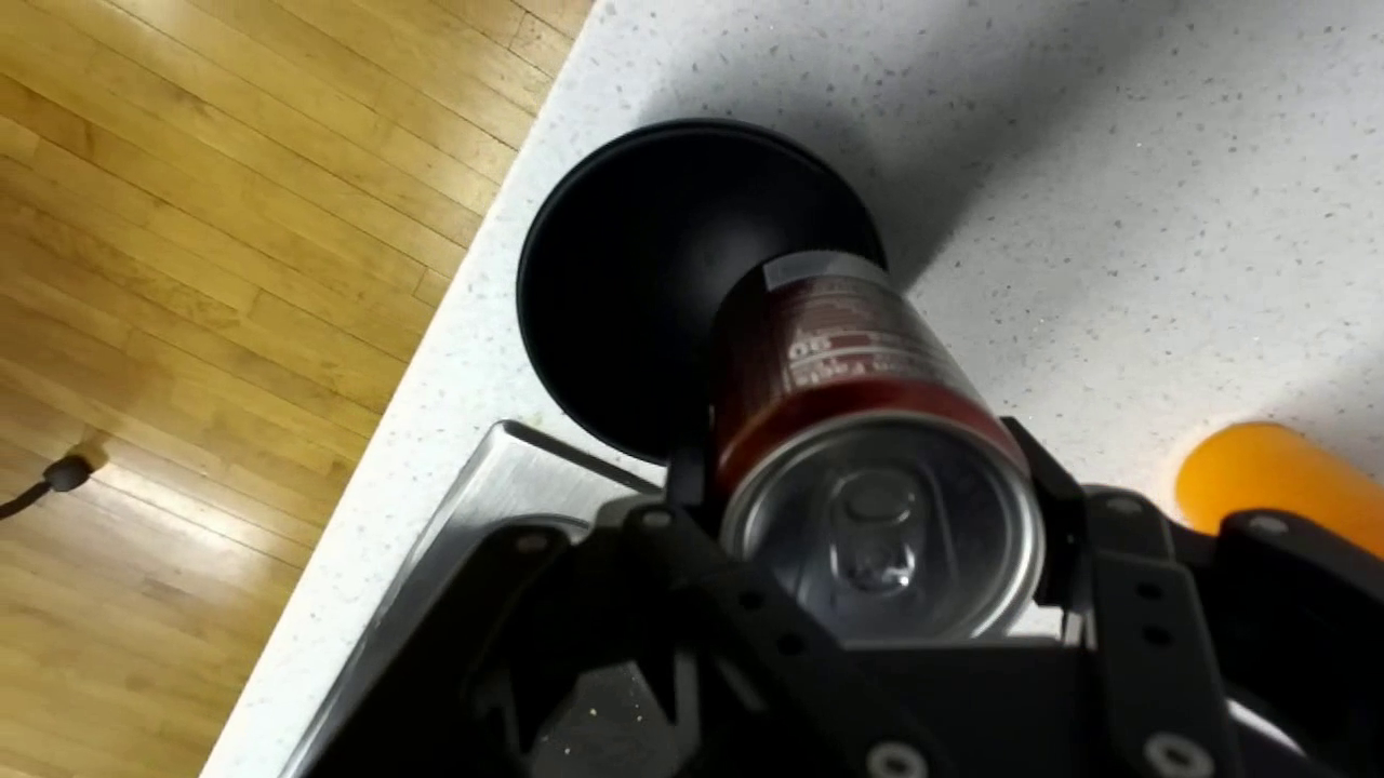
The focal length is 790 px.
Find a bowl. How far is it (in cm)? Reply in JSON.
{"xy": [650, 258], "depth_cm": 27.7}
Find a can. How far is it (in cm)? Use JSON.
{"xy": [849, 335], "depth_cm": 15.2}
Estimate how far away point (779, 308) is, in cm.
17.3
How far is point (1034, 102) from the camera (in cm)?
27.4
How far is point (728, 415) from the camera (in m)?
0.15
